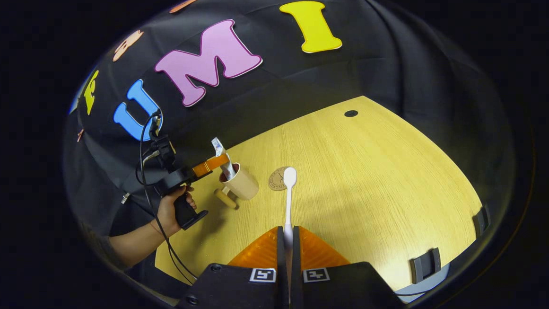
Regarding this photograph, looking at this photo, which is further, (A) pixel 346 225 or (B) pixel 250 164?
(B) pixel 250 164

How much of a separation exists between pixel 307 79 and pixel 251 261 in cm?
63.8

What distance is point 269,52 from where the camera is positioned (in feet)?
1.409

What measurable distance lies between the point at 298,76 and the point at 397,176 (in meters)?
0.515

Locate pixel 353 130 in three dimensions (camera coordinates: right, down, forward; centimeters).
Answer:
(25.3, -9.0, 43.8)

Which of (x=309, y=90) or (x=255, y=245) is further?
(x=309, y=90)

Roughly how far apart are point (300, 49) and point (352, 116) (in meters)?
0.351

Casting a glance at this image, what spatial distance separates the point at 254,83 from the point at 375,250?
2.168 feet

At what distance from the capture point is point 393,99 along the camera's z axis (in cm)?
51.0

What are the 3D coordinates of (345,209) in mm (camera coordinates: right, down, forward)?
(143, 125, 265)

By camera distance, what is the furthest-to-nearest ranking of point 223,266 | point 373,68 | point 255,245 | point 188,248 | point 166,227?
point 373,68 → point 188,248 → point 166,227 → point 255,245 → point 223,266

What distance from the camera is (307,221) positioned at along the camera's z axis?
0.942ft

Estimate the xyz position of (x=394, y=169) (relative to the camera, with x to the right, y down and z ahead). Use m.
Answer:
(0.270, 0.035, 0.264)

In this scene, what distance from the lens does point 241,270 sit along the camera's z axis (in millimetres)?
58

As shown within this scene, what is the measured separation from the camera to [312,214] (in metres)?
0.295

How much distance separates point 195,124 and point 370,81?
0.828 m

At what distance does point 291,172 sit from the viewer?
6.76 inches

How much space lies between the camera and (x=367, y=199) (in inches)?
9.97

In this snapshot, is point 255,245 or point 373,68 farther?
point 373,68

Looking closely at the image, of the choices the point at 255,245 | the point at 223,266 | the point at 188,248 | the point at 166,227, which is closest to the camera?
the point at 223,266

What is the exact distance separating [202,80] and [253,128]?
34.4 centimetres

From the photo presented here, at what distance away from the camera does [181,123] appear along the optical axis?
58.9cm

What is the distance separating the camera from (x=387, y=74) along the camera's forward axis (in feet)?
1.485
